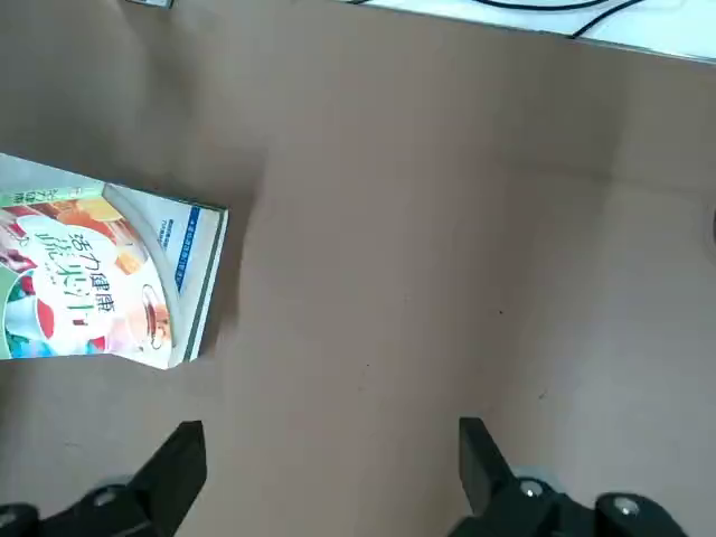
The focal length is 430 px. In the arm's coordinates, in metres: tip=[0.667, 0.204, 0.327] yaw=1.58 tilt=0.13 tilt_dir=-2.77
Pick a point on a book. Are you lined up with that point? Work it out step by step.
Book: pixel (110, 265)
Spot straight below the gripper: (366, 322)
Gap right in the picture ≈ -0.252 m
Gap up in the picture ≈ 0.062 m
Picture right, in the arm's axes = (cos(yaw), sin(yaw)) = (cos(1.58), sin(1.58)) = (-0.009, 1.000)
Picture up, in the arm's axes = (-sin(yaw), cos(yaw)) = (-1.000, -0.009)
Move = gap right * picture right + gap up * picture up = -0.252 * (-0.009, 1.000) + 0.062 * (-1.000, -0.009) = (-0.060, -0.253) m
New position = tip + move = (0.667, 0.204) + (-0.060, -0.253) = (0.607, -0.049) m
Distance to move = sqrt((-0.060)^2 + (-0.253)^2) = 0.260 m
Lined up (within 0.02 m)? 0.260 >= 0.02, so no
